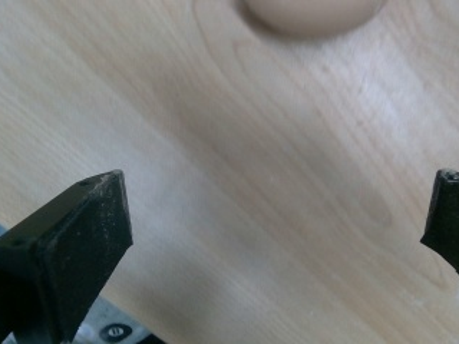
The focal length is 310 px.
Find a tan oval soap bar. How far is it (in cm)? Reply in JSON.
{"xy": [309, 17], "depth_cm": 11.7}
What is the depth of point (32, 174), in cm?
13.3
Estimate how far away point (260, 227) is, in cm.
14.3
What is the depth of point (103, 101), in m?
0.12
